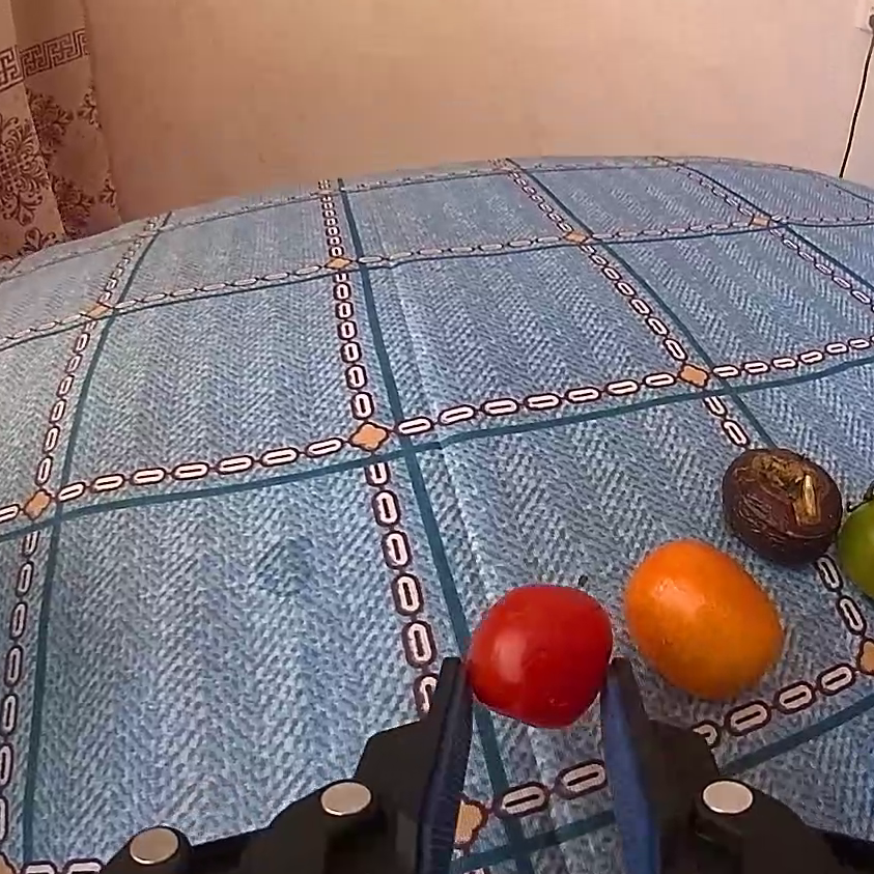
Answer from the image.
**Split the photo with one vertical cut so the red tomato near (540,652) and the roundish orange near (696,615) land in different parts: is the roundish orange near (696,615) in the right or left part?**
Right.

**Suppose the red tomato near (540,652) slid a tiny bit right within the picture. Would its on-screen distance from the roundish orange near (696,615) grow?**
No.

